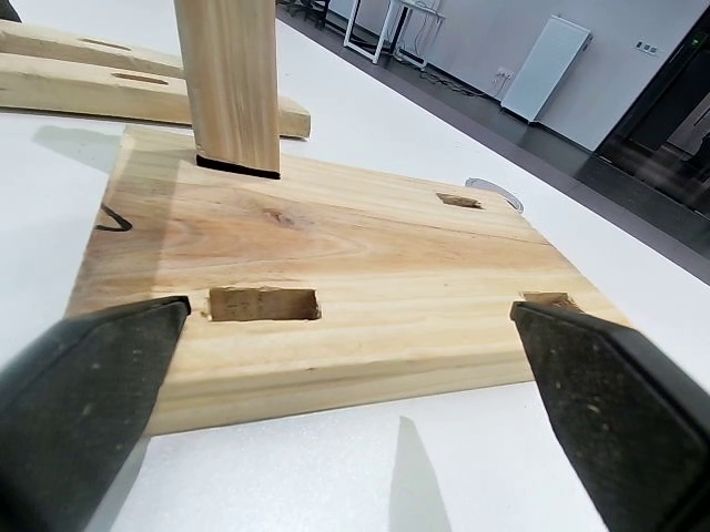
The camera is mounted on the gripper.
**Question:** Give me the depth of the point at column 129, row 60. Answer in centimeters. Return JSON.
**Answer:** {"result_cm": 21.8}

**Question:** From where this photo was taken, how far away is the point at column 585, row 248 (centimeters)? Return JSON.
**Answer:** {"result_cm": 29.7}

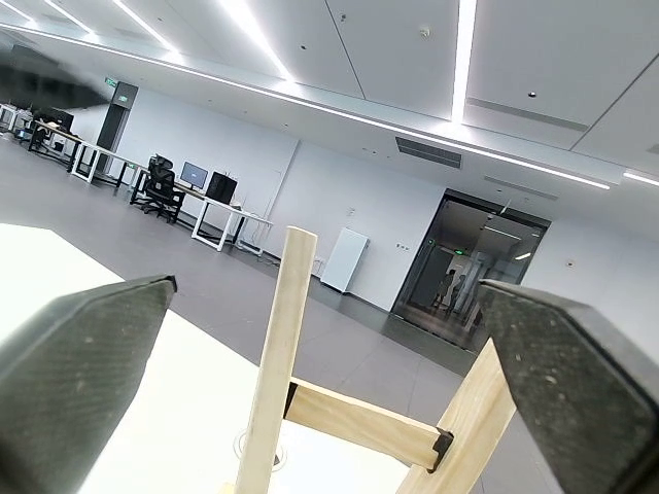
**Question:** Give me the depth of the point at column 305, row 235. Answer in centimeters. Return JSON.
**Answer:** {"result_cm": 16.8}

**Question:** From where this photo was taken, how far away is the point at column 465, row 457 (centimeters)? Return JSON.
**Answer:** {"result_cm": 18.7}

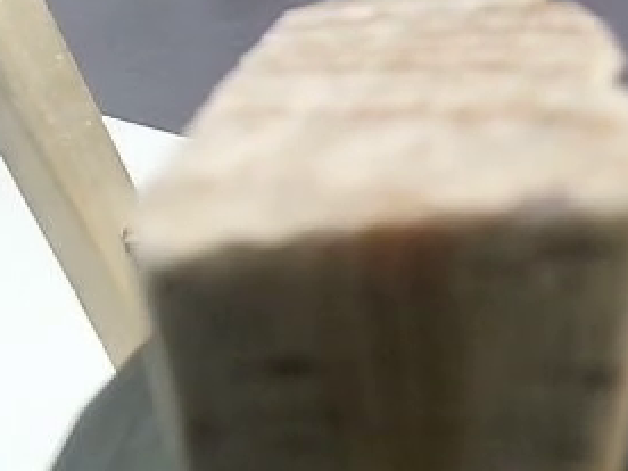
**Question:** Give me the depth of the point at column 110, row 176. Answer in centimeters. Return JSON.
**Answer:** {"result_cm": 25.0}

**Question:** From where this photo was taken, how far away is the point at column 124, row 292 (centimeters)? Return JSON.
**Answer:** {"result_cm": 24.4}

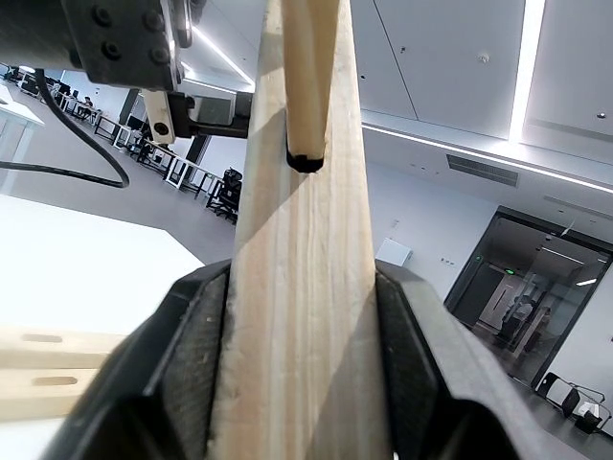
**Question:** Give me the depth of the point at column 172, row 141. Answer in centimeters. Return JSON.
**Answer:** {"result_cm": 17.1}

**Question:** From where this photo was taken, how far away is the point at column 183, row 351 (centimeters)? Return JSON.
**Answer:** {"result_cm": 6.1}

